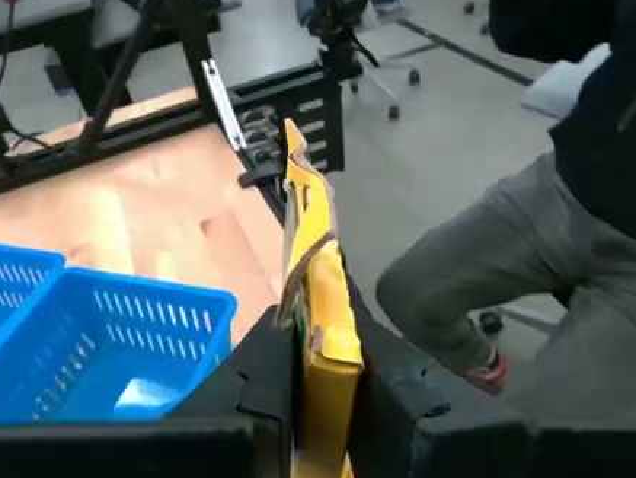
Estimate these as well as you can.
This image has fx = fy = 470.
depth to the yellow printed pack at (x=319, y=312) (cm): 8.6
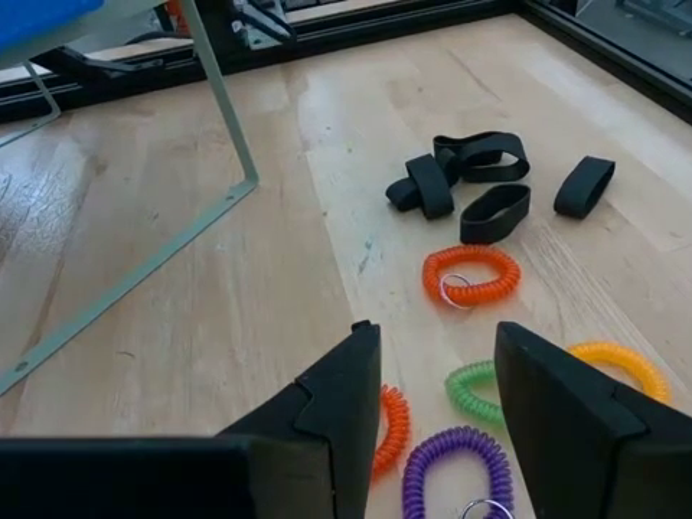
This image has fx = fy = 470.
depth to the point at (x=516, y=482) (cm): 18.9
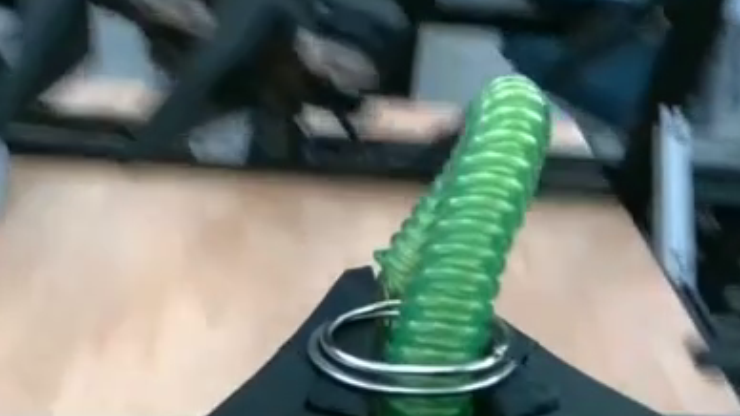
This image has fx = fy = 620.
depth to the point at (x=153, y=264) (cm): 49.6
